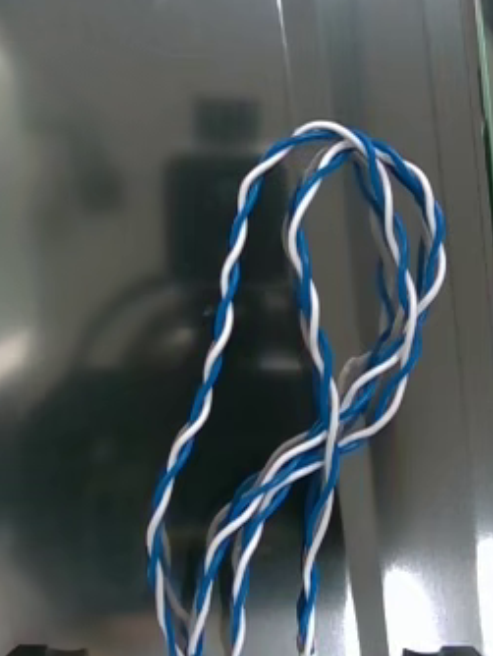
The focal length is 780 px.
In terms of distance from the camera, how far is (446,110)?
0.117 metres

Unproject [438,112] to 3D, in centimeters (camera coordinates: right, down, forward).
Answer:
(2.9, -3.3, 11.7)

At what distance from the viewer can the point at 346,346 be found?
0.404 ft

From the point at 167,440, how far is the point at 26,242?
0.038 metres

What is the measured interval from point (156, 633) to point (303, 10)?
0.335 ft

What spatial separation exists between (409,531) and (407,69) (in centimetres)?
7.4

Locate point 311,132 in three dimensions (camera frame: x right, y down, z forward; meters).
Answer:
(0.010, -0.030, 0.116)

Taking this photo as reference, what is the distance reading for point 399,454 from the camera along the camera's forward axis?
0.415 feet

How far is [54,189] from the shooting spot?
0.385 ft

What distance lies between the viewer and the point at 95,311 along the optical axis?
121 millimetres

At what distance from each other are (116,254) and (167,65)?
0.030 metres

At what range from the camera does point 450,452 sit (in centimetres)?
12.7

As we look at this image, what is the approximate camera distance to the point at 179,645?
0.429 ft

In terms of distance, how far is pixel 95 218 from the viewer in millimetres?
118

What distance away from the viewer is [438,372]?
0.408 ft

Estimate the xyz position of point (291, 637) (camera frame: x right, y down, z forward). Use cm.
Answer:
(0.8, 5.2, 13.2)

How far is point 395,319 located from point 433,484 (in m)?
0.028

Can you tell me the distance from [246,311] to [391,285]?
0.076 feet
